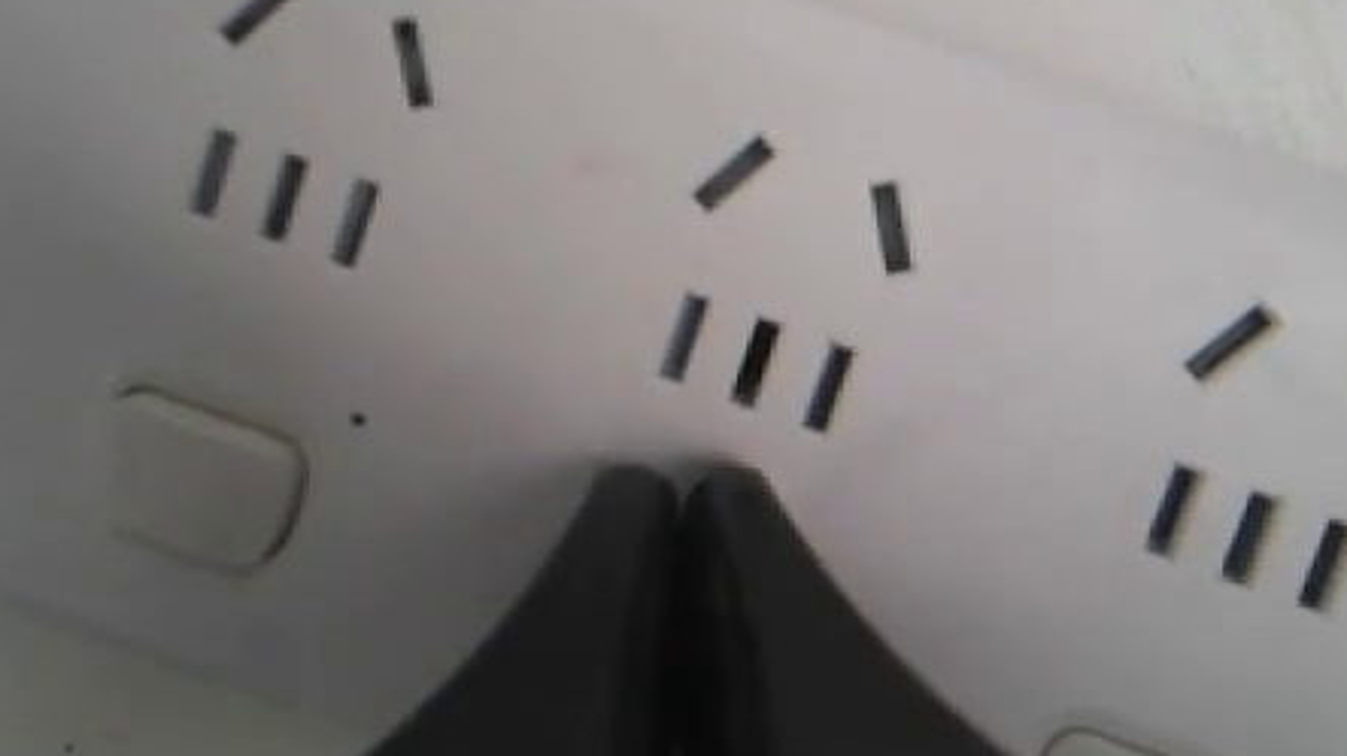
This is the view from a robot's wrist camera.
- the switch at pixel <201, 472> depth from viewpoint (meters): 0.131
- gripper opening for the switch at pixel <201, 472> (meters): 0.017
